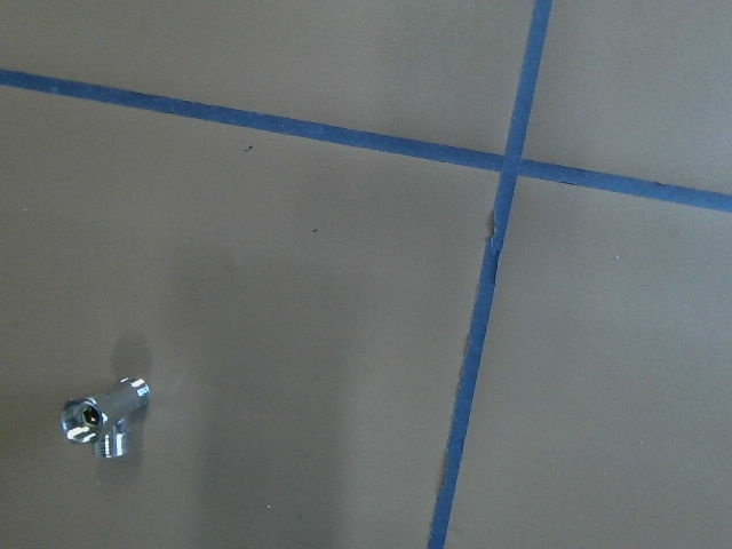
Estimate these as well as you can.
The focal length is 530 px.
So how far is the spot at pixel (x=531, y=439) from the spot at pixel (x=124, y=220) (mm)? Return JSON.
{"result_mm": 286}
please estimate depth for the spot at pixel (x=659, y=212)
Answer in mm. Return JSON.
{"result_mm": 316}
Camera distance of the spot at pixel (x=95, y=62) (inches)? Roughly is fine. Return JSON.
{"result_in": 13}
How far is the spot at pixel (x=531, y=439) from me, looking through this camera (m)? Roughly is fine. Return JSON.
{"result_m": 0.32}
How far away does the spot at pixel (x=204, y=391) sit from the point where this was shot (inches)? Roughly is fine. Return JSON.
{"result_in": 13}
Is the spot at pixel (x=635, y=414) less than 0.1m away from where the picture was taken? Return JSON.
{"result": false}
